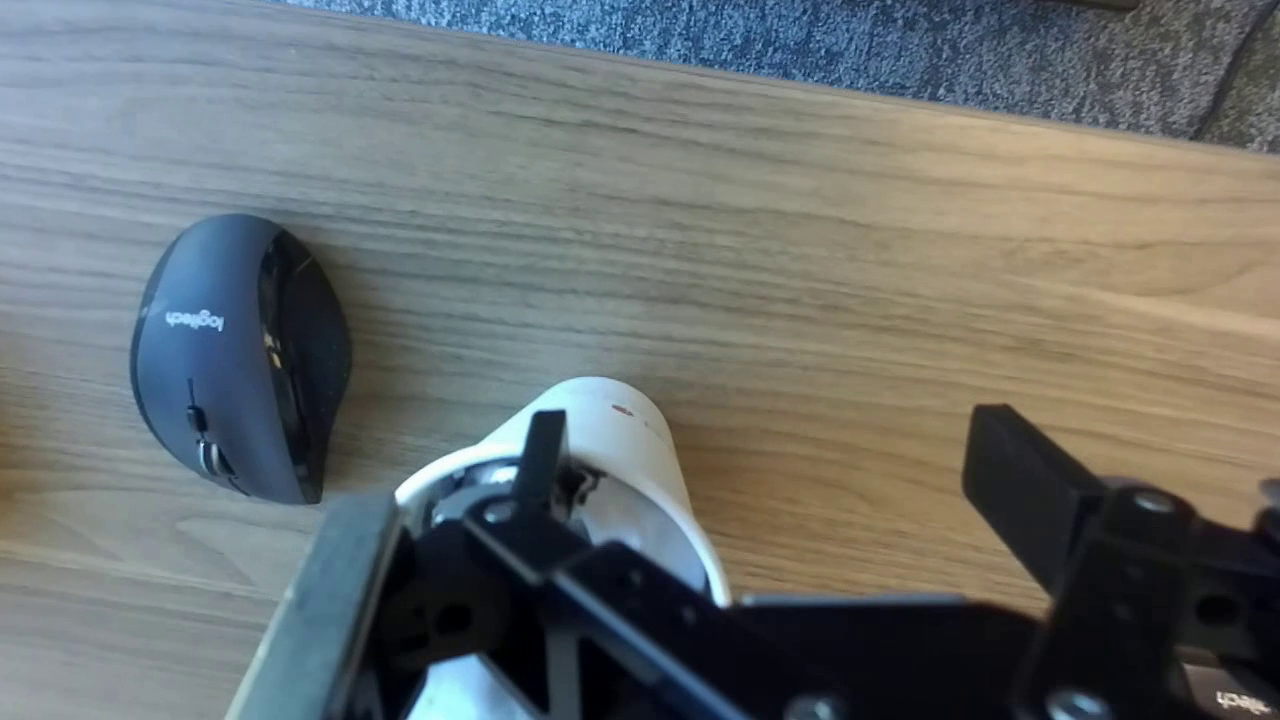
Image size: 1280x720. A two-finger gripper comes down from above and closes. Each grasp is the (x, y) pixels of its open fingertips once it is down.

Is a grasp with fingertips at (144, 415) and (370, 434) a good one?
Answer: Yes

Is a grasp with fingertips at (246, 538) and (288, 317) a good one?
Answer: No

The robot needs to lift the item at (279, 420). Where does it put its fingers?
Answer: [[166, 231], [365, 351]]

